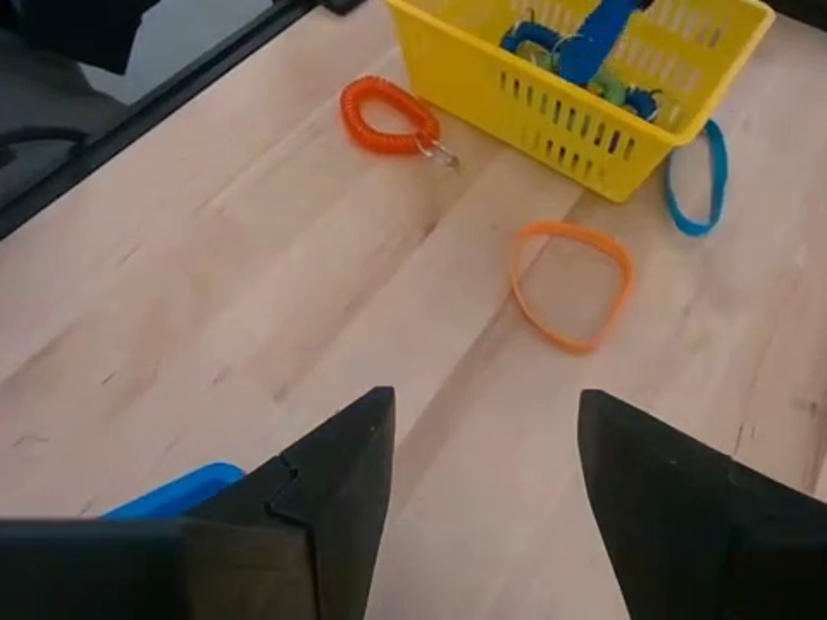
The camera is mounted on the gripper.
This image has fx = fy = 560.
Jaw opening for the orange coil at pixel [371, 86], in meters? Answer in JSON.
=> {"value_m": 0.045}
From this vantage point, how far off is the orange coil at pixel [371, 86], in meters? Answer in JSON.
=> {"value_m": 0.290}
